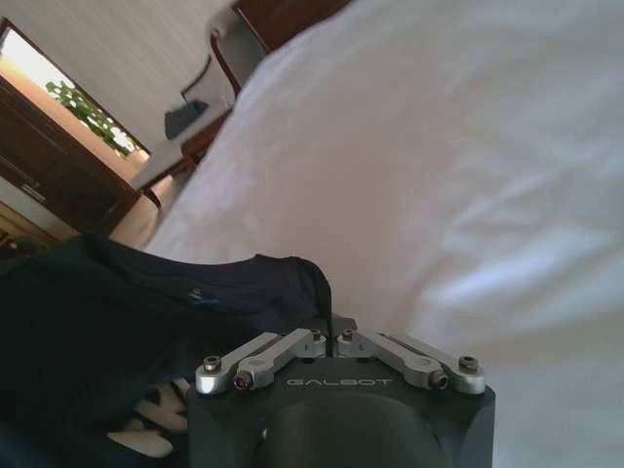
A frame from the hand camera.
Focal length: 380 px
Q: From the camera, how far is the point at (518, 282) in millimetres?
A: 247 millimeters.
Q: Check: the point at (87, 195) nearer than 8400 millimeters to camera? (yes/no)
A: Yes.
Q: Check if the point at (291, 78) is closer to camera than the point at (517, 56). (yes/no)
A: No.
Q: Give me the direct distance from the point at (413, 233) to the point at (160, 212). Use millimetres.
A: 3677 millimeters.
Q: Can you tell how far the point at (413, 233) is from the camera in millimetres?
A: 335 millimeters.
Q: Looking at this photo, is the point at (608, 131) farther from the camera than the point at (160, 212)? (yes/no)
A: No.
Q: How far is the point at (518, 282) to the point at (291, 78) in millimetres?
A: 868 millimeters.
